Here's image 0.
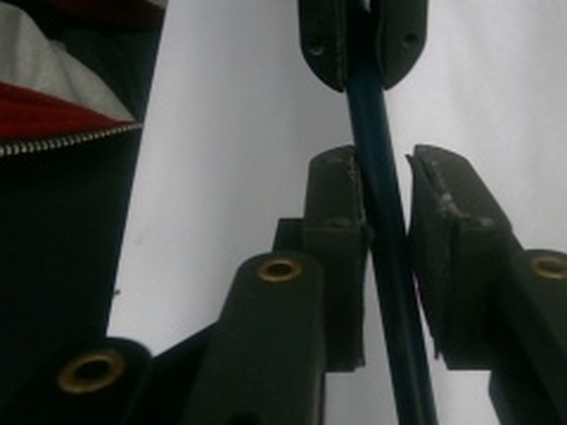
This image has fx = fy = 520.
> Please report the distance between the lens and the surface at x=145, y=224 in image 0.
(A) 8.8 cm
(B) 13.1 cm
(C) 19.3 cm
(C)
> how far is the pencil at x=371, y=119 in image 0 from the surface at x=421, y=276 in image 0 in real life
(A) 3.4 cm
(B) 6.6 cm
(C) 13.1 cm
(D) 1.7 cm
(A)
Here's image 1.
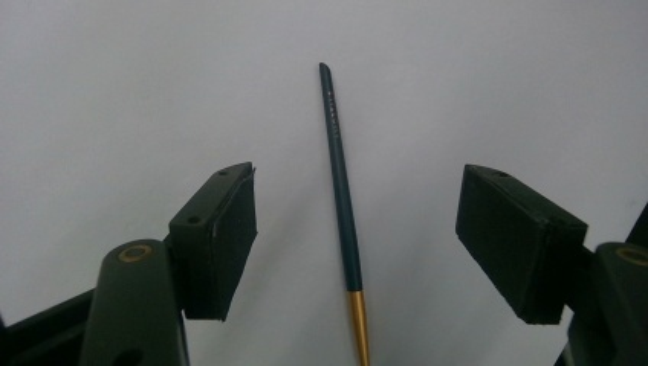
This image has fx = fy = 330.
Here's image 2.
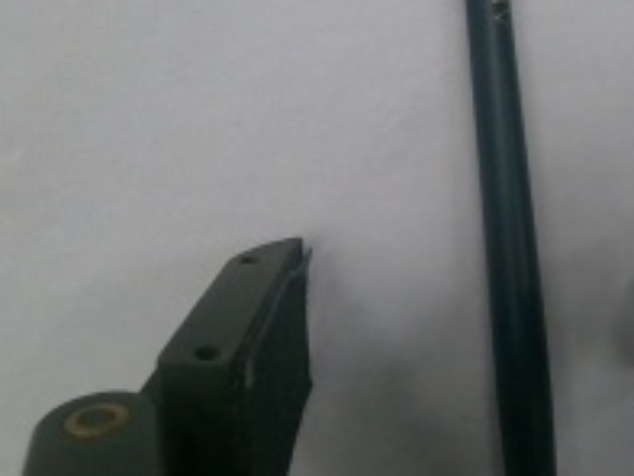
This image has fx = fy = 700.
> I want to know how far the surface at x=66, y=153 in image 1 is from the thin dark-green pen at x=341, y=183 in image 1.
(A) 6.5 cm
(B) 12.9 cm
(B)
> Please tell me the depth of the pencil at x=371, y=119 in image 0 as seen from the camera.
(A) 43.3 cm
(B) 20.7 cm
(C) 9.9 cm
(C)
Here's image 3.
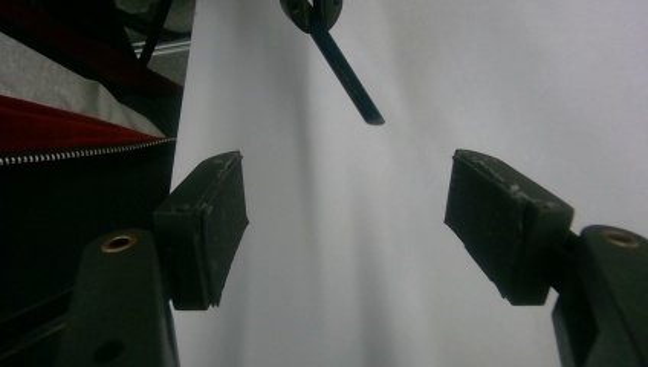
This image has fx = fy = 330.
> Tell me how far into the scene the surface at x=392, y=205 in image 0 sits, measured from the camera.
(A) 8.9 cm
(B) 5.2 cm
(A)
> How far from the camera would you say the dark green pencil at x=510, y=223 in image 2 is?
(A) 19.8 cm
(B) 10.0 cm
(B)
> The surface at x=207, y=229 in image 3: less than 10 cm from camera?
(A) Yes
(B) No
(A)
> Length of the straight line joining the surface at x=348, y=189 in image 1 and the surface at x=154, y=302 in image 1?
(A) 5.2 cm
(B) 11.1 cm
(B)
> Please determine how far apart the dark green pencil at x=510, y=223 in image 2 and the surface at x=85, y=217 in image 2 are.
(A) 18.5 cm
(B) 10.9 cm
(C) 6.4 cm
(C)
